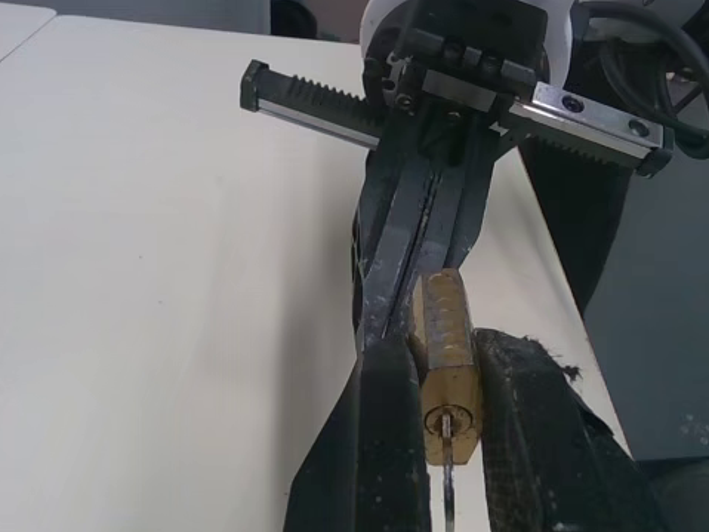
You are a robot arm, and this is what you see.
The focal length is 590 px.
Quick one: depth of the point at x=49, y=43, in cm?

The point at x=49, y=43 sits about 48.7 cm away.

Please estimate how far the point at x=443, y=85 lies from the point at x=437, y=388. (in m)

0.090 m or so.

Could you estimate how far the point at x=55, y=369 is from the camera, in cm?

Somewhere near 24.1 cm.

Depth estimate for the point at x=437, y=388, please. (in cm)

I'd say 8.8 cm.

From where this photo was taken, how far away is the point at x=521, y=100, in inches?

The point at x=521, y=100 sits about 5.7 in away.

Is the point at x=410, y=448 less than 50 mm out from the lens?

No.

